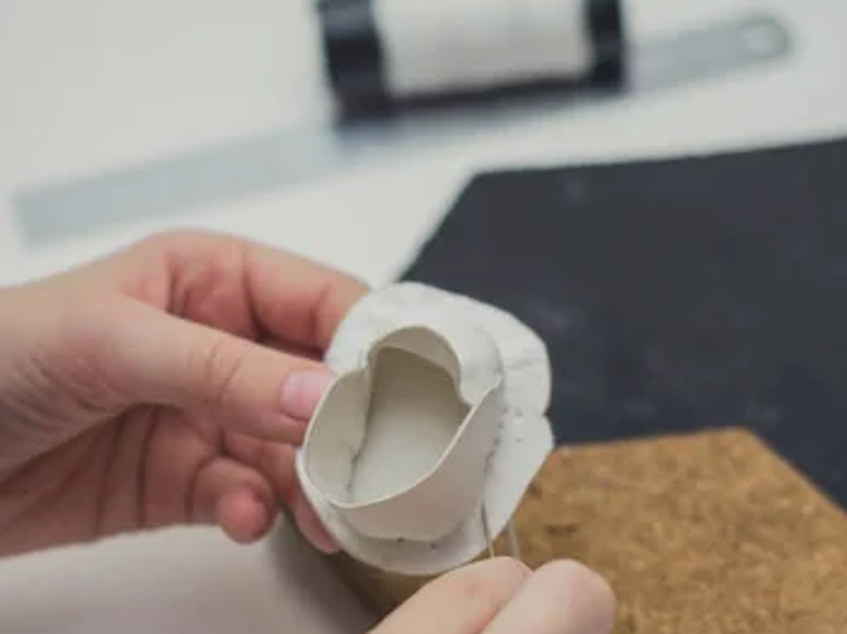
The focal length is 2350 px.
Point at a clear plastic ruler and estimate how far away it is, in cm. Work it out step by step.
Location: (369, 136)
Endpoints: (20, 223), (790, 42)
Size in pixels = √((790 - 20)² + (223 - 42)²) = 791 px
Real size ≈ 28.7 cm
Depth = focal length · real size / size in pixels = 2350 · 28.7 / 791 = 85.3 cm
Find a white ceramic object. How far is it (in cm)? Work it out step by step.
Location: (427, 429)
Endpoints: (383, 567), (465, 298)
Size in pixels = √((465 - 383)² + (567 - 298)²) = 281 px
Real size ≈ 7.5 cm
Depth = focal length · real size / size in pixels = 2350 · 7.5 / 281 = 62.7 cm
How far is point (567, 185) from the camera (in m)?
0.826
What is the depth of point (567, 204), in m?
0.817
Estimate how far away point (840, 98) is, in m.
0.856
